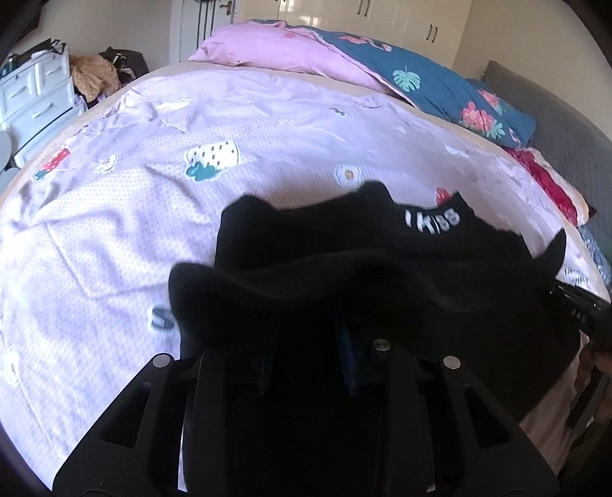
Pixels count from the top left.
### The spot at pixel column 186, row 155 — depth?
approx. 22.1 centimeters

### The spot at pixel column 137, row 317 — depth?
approx. 11.6 centimeters

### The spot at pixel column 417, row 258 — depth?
approx. 18.4 centimeters

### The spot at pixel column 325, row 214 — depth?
approx. 19.6 centimeters

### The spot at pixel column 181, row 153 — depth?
approx. 22.4 centimeters

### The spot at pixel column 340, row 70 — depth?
approx. 76.1 centimeters

